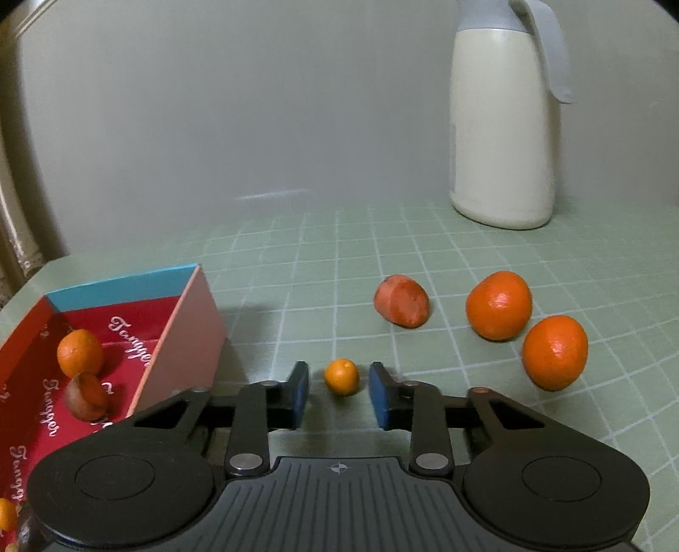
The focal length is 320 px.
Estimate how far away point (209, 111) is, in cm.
35.2
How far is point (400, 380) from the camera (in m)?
0.167
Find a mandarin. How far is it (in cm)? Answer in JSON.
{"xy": [79, 352], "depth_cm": 16.4}
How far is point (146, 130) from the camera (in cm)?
36.1
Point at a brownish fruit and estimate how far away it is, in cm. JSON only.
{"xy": [86, 397], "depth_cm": 13.6}
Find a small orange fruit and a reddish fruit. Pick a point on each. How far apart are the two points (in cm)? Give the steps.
Small orange fruit: pixel (341, 376), depth ~ 15.5 cm
Reddish fruit: pixel (401, 306), depth ~ 18.9 cm
Offset across the image ~ 4.9 cm
Depth offset = 18.9 - 15.5 = 3.4 cm
Total distance = sqrt(offset across the image**2 + depth offset**2) = sqrt(4.9**2 + 3.4**2) = 6.0 cm
